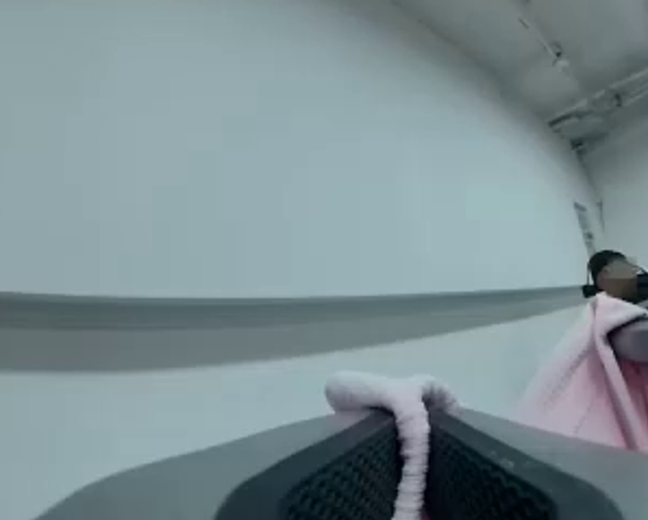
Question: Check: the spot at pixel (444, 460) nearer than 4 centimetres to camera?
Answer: No

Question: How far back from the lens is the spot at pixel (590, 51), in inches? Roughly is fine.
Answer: 66 inches

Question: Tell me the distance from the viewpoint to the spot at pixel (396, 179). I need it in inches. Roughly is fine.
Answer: 44 inches

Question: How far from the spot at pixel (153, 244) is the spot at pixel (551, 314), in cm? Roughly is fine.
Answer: 216 centimetres

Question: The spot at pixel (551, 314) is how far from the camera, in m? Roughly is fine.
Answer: 1.78 metres

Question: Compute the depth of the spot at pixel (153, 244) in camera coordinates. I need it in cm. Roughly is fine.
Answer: 68 centimetres

